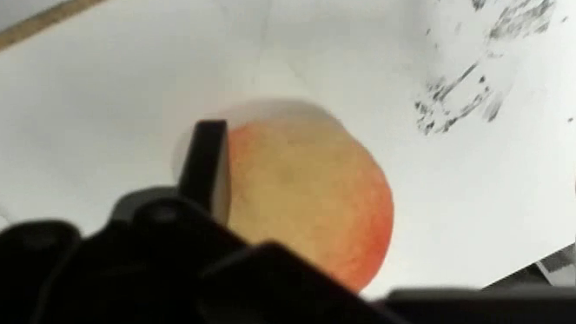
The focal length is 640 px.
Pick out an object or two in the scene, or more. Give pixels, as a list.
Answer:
- toy (310, 195)

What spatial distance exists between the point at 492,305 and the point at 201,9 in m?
0.200

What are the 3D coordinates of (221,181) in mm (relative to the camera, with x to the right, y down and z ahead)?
(-14, 4, 135)

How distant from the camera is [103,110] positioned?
272 millimetres

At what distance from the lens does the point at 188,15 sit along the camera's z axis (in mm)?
262

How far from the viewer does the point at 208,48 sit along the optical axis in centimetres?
27.6

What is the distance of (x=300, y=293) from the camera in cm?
8.6

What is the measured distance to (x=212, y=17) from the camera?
267 mm

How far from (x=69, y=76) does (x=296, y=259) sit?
0.190m

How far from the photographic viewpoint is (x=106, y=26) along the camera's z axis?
0.249m

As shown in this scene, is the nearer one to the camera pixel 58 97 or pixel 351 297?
pixel 351 297

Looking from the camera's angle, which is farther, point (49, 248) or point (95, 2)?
point (95, 2)

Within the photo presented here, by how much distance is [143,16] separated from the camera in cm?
25.3

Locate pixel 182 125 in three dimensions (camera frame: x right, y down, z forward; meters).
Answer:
(-0.049, -0.017, 0.296)

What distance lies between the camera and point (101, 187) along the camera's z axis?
296 mm

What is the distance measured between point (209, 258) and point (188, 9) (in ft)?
0.590

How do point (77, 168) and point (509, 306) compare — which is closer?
point (509, 306)

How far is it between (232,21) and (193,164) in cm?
15.3
